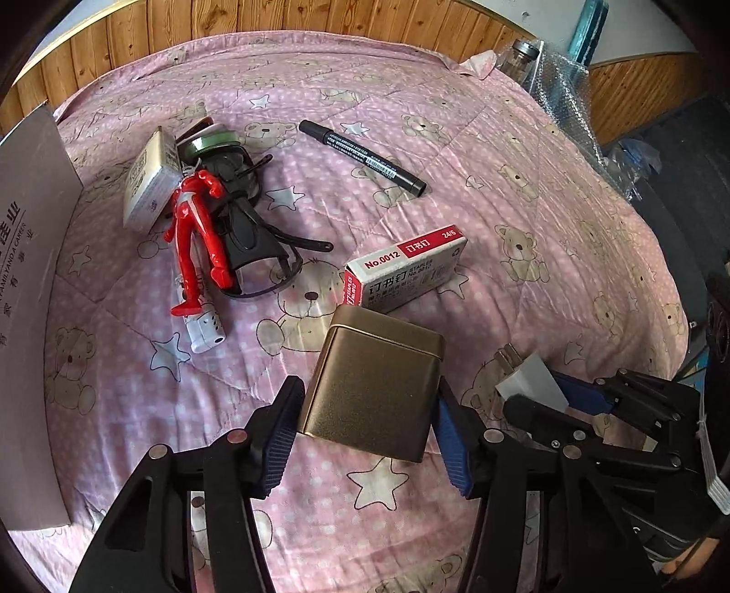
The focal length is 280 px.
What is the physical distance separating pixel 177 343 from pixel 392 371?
0.381 ft

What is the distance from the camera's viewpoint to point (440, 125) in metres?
0.29

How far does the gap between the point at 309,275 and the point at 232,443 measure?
0.359 ft

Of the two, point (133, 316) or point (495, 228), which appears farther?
point (495, 228)

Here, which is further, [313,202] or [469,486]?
[313,202]

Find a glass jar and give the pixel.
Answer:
(520, 50)

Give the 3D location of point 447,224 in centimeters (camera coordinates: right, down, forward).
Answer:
(6.4, -6.6, 20.4)

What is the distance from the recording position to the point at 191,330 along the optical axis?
12.7cm

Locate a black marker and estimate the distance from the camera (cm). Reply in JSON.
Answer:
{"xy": [360, 155], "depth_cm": 21.2}

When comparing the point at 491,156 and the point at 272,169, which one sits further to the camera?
the point at 491,156

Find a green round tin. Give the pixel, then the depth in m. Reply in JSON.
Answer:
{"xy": [211, 142], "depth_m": 0.163}

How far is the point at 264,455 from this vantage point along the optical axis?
6.8 centimetres

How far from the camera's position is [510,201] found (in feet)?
0.80

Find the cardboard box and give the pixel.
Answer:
[27, 274]

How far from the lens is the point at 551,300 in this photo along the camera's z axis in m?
0.20

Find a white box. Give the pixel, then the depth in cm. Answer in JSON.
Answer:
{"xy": [148, 183], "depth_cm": 12.5}

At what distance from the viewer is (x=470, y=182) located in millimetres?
243

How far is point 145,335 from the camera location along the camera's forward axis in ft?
0.41

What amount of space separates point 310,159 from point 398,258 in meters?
0.14

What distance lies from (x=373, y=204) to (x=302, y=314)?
0.10 metres

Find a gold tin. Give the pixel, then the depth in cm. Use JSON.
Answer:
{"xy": [378, 379], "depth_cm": 9.5}

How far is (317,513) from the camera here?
0.10 metres

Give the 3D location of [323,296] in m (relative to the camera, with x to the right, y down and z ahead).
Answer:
(-0.023, -0.007, 0.157)
